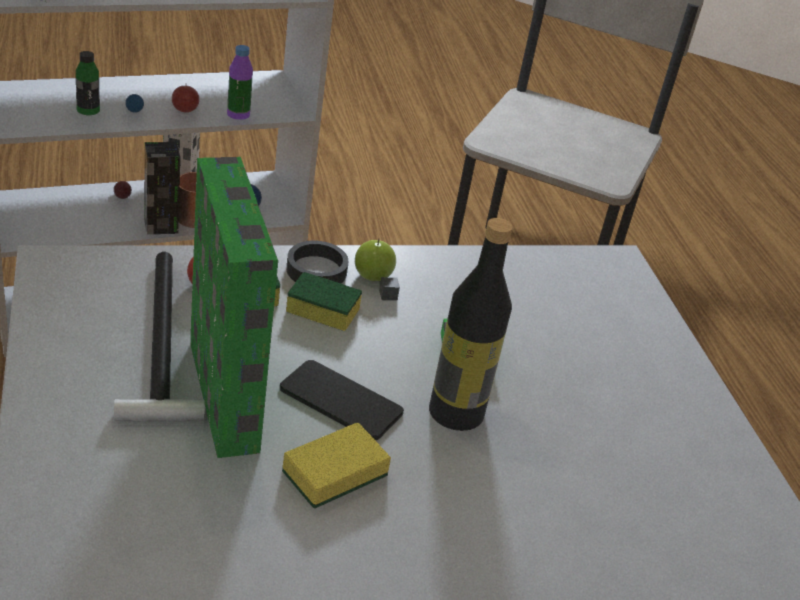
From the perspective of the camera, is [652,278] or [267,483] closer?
[267,483]

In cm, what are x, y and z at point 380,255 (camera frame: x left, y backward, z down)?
(2.9, -167.0, -6.7)

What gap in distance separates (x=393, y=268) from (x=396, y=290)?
4.2 cm

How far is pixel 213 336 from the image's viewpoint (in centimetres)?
132.8

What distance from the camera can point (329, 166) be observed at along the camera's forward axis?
350.1 centimetres

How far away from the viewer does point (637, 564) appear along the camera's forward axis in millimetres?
1325

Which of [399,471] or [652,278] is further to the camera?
[652,278]

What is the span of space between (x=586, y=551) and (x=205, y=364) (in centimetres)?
52.3

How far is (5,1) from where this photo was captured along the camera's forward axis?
6.976 ft

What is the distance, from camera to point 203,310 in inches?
54.70

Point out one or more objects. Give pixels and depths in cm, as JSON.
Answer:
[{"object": "sponge", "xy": [335, 465], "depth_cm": 133.9}, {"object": "hammer", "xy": [160, 362], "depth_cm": 145.2}]

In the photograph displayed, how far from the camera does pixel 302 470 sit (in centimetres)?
132.5

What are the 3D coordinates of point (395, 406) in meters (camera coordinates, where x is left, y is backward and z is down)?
(0.006, -1.474, 0.141)

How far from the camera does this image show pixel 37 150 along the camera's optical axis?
3.333 meters

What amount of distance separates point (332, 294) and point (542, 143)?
1372 mm

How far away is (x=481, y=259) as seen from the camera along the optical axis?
52.76 inches

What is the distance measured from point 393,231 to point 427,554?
2.027 meters
